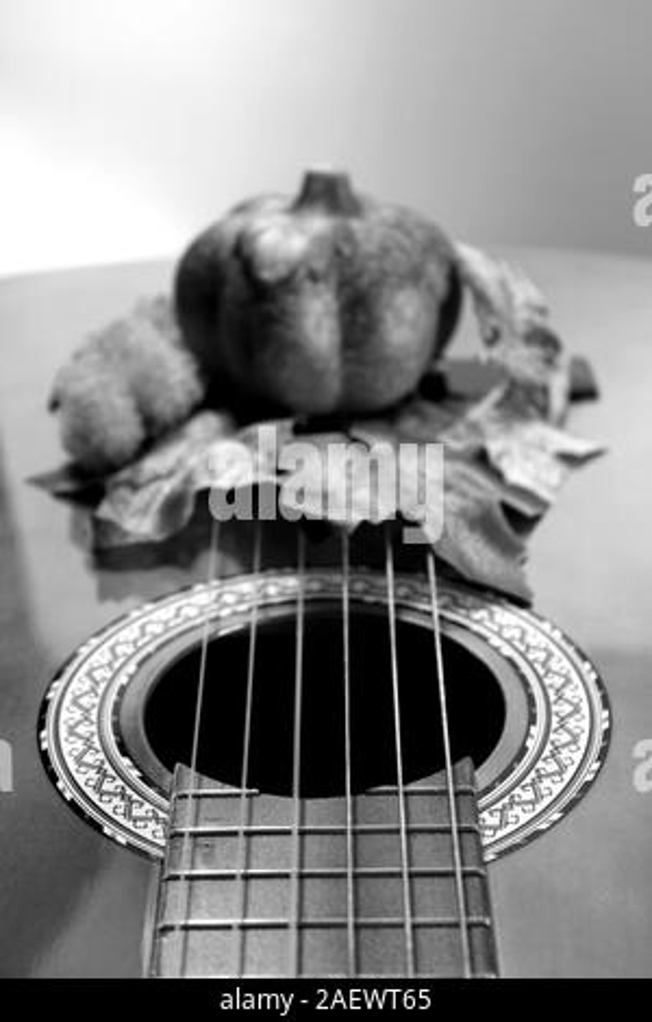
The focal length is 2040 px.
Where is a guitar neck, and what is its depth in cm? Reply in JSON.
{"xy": [324, 883], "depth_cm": 39.8}
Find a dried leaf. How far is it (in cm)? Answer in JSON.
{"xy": [518, 329], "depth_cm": 57.5}
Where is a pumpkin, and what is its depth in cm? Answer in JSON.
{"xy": [318, 298], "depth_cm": 53.9}
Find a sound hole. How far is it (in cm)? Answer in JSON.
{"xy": [322, 705], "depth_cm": 51.9}
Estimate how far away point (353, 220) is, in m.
0.551
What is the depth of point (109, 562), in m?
0.511
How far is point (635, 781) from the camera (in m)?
0.424
